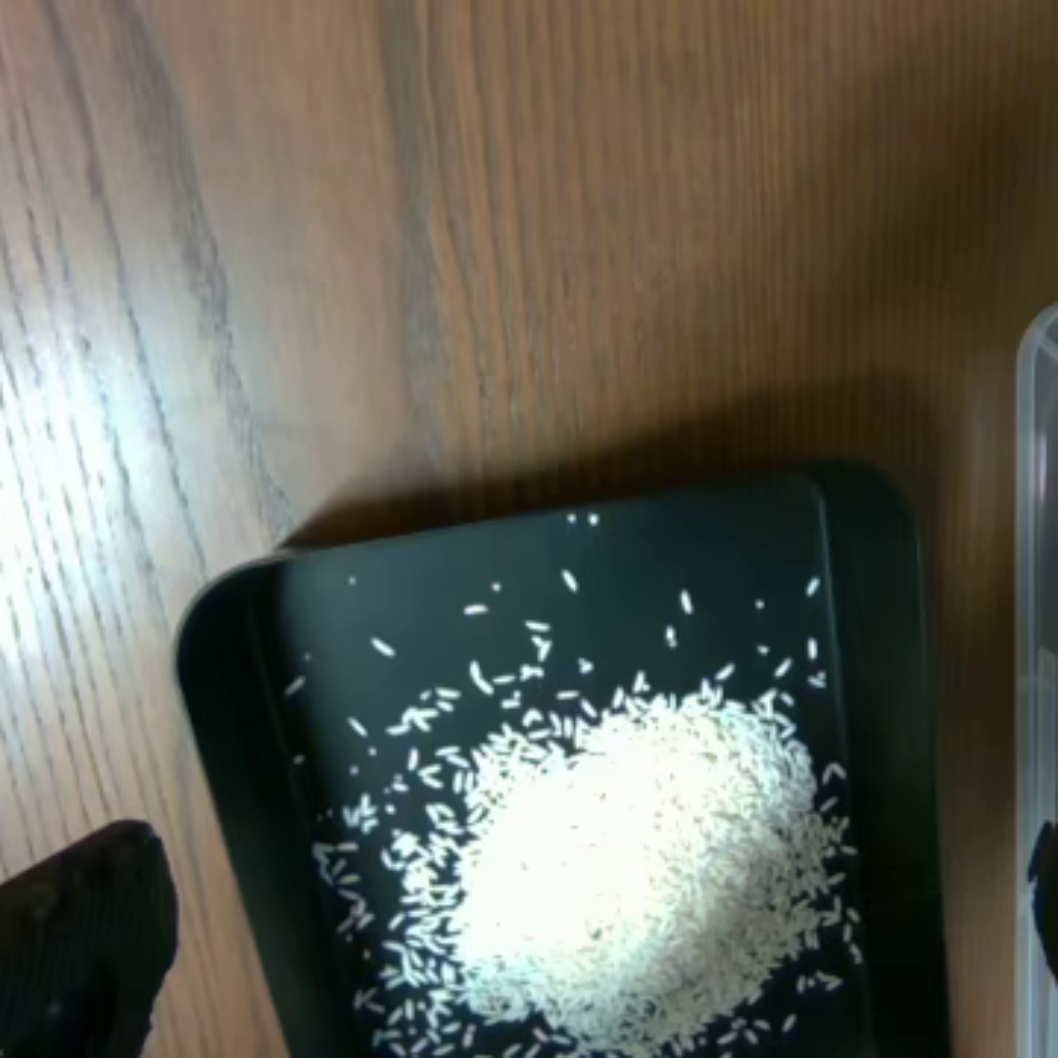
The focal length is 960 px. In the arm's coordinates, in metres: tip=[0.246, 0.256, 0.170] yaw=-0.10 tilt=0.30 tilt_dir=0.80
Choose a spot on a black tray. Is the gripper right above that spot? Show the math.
Black tray: pixel (730, 545)
Going straight down, the gripper lands at: (474, 508)
Offset right in the picture: about 0.075 m
Offset up in the picture: about -0.013 m
Picture right, in the arm's axes = (cos(yaw), sin(yaw)) = (cos(-0.10), sin(-0.10)) = (0.995, -0.100)
Picture up, in the arm's axes = (-sin(yaw), cos(yaw)) = (0.100, 0.995)
Move = offset right * picture right + offset up * picture up = 0.075 * (0.995, -0.100) + (-0.013) * (0.100, 0.995) = (0.073, -0.020) m
Target = tip + move = (0.246, 0.256) + (0.073, -0.020) = (0.319, 0.236) m
Length of the move = sqrt(0.073^2 + (-0.020)^2) = 0.076 m
Lined up (within 0.02 m)? 0.076 >= 0.02, so no
